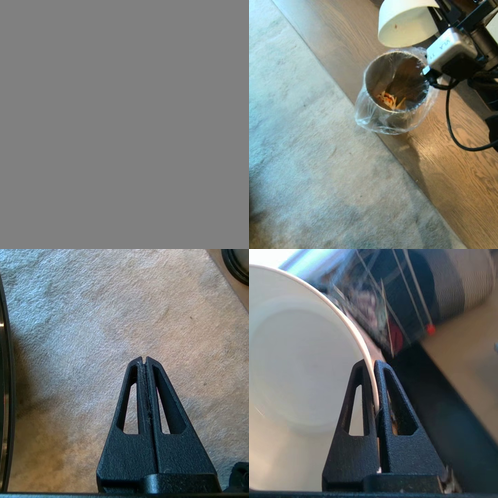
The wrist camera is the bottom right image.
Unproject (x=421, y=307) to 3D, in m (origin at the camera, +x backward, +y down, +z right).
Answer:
(-0.870, -0.253, 0.183)

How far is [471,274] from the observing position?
2.810 feet

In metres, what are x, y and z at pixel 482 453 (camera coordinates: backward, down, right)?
(-0.668, 0.230, 0.313)

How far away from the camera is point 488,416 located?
0.70 m

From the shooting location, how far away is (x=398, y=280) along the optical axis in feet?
2.67

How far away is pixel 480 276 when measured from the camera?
868mm

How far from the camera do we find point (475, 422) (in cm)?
71.3

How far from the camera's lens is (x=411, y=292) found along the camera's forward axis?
0.84 meters

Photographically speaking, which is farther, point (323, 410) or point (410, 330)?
point (410, 330)

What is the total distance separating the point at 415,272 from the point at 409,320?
0.573ft

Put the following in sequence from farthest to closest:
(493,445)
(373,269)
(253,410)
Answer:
(373,269) > (493,445) > (253,410)

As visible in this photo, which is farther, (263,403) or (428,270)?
(428,270)

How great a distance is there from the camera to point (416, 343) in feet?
3.32

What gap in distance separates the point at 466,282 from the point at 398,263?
27.0cm

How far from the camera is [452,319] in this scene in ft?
3.25

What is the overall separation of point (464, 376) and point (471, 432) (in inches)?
7.98

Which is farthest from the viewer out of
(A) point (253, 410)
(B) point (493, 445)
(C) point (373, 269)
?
(C) point (373, 269)

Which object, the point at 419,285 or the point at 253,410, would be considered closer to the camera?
the point at 253,410

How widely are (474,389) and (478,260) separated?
1.574 feet

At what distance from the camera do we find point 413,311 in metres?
0.88

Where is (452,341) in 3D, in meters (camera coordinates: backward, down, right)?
(-0.927, -0.128, 0.314)

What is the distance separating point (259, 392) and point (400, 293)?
754 millimetres

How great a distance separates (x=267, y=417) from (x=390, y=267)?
75.7cm
